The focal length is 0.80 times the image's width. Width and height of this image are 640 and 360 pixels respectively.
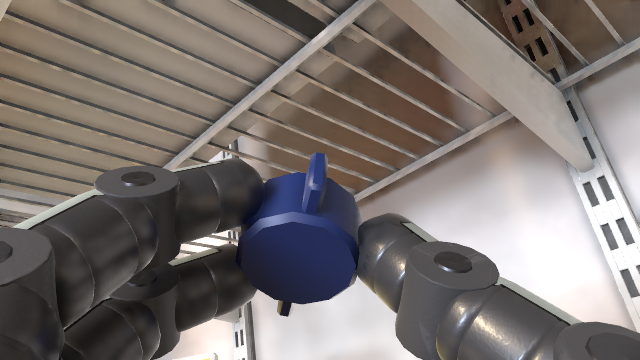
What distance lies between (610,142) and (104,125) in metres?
0.359

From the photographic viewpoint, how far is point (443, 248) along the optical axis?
0.357ft

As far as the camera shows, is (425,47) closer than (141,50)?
No

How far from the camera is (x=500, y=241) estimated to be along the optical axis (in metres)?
0.411

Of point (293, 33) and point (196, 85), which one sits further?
point (196, 85)

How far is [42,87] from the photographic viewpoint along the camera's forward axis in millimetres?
315

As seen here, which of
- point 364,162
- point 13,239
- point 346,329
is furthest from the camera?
point 364,162

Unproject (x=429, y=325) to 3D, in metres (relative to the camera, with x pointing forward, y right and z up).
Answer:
(0.100, 0.021, -0.028)

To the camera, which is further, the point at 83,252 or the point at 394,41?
the point at 394,41

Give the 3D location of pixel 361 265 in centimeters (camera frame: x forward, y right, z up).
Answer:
(11.7, 0.9, -1.9)

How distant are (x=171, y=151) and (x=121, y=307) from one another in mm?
309

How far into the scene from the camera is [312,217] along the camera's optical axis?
11.2cm

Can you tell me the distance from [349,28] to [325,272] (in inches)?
8.70

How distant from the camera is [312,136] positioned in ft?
1.327

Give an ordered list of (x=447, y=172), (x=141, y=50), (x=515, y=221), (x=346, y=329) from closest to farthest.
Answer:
(x=141, y=50) < (x=515, y=221) < (x=447, y=172) < (x=346, y=329)

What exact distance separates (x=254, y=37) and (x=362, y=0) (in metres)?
0.067

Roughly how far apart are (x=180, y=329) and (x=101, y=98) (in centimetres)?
25.9

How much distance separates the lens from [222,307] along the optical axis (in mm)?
119

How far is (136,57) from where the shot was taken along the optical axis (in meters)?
0.305

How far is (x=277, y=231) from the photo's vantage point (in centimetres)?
11.3

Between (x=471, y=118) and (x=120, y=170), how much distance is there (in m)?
0.397

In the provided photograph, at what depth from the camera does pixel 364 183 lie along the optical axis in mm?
532

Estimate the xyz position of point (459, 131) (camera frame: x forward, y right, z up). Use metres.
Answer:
(0.463, 0.126, 0.044)
